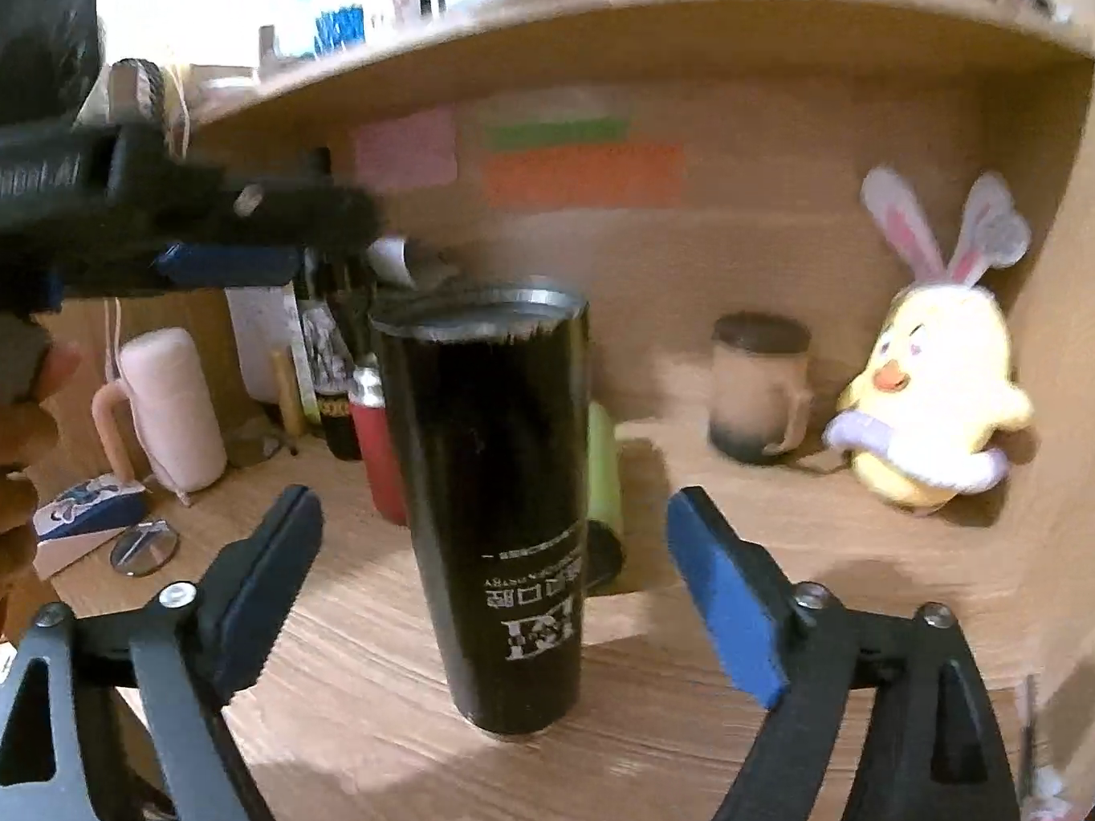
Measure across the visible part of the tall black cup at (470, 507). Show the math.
Physical span ≈ 5.6 cm
Opposite edges: (407, 508), (586, 506)
Apparent span = √((586 − 407)² + (508 − 506)²) = 179 px
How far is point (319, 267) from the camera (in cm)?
41.6
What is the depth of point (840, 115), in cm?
32.0
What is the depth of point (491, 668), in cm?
16.2
